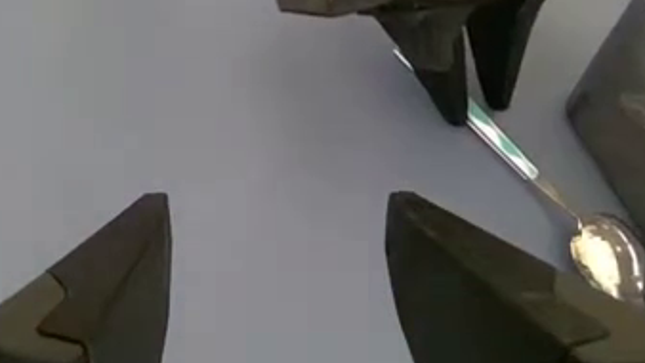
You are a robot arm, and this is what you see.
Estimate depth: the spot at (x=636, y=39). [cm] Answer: 31.2 cm
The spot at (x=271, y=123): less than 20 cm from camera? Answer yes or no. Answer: no
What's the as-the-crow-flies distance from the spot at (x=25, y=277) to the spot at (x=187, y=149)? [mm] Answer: 96 mm
